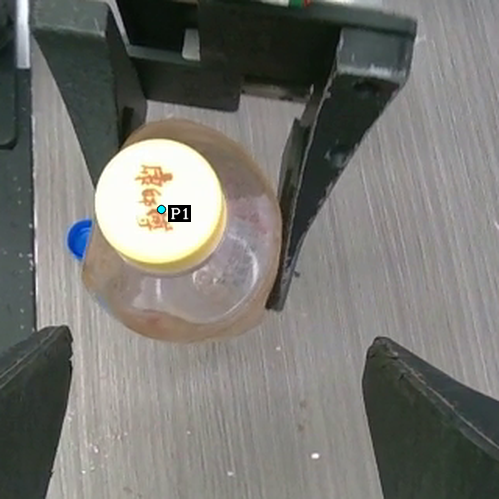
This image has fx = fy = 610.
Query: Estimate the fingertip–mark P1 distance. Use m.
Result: About 0.035 meters straight-line.
